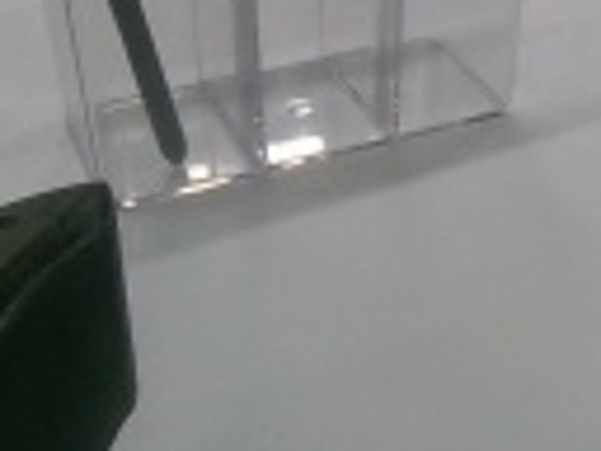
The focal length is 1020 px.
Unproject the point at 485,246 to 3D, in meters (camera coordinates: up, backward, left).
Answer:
(-0.006, -0.268, -0.050)

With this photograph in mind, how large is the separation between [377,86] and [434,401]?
0.332 feet

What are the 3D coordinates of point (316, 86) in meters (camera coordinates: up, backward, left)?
(0.038, -0.283, -0.005)

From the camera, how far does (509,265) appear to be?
0.860 ft

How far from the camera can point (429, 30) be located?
28.5 centimetres

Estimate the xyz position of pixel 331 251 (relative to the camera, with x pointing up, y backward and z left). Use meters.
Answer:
(-0.007, -0.271, -0.009)

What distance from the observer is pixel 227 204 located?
28.9 centimetres

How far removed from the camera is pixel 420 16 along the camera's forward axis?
11.07 inches

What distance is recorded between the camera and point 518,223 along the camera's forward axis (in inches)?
10.82

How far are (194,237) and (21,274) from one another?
199 millimetres

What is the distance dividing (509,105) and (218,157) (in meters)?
0.094

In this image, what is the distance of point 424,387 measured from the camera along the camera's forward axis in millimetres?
231

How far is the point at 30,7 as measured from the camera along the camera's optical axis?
38.9cm

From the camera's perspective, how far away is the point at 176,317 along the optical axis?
255 mm

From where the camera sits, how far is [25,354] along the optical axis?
0.078 m
